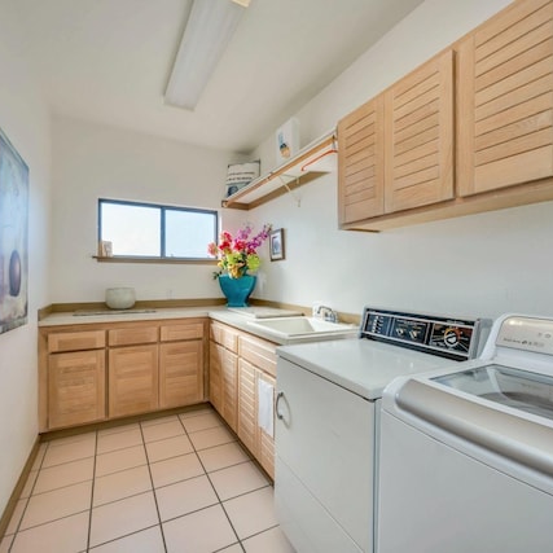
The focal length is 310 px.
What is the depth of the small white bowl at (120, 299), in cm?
301.0
